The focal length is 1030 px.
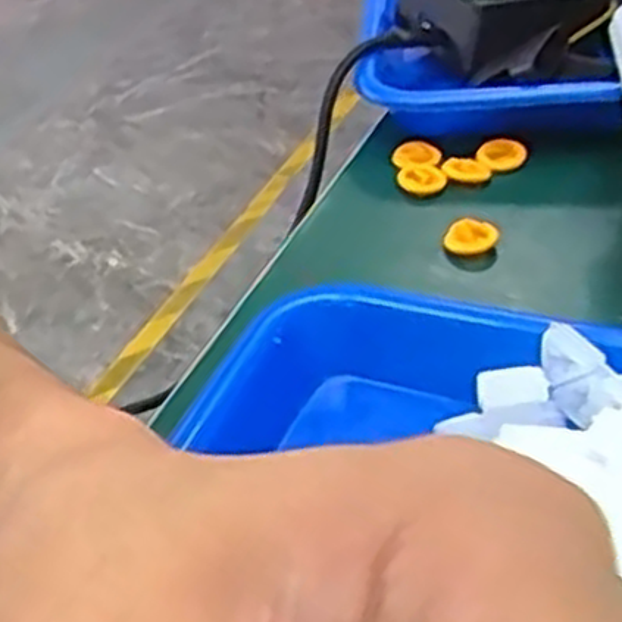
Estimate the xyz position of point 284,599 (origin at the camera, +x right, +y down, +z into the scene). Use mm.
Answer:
(-3, 30, 107)

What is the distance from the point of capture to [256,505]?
11.4 centimetres

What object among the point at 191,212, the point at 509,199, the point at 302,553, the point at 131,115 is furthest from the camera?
the point at 131,115

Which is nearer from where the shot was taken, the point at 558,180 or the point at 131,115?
the point at 558,180

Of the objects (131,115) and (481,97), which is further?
(131,115)

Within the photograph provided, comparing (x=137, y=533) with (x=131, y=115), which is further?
(x=131, y=115)

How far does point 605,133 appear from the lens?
0.45m

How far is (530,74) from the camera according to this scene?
0.44 m

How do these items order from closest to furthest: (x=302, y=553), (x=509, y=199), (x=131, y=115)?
(x=302, y=553) → (x=509, y=199) → (x=131, y=115)

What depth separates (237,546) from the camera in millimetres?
111

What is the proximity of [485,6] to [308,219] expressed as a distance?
4.88 inches

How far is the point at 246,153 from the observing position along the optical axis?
188.1cm

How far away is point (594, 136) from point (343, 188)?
10.7 cm

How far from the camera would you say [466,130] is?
1.515 ft

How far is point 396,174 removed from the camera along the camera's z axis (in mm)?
448

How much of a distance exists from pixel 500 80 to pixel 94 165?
143.4cm

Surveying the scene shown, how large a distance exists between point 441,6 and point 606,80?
0.319 ft

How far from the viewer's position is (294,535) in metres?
0.11

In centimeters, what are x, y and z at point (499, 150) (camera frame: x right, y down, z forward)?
(7.8, -6.7, 45.2)

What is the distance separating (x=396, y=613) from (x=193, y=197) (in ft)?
5.45

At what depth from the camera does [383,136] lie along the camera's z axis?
472 mm

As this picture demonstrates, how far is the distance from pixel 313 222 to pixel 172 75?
1740 mm

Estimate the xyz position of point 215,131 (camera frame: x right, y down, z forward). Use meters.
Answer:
(-0.187, -0.345, 2.007)
